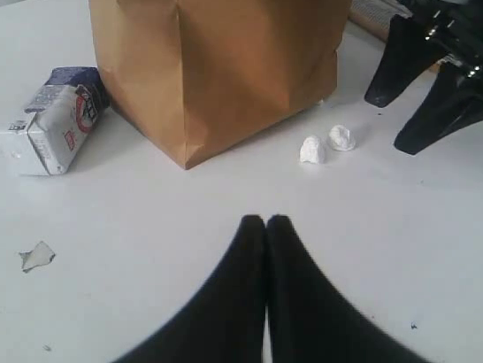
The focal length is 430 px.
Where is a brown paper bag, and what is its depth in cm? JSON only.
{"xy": [218, 36], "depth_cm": 31.4}
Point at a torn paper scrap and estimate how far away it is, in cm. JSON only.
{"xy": [35, 255], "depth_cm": 30.1}
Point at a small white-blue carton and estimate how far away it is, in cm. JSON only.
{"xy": [52, 120], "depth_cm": 34.4}
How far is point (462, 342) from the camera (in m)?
0.253
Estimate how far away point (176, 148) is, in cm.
36.7
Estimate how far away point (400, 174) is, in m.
0.364
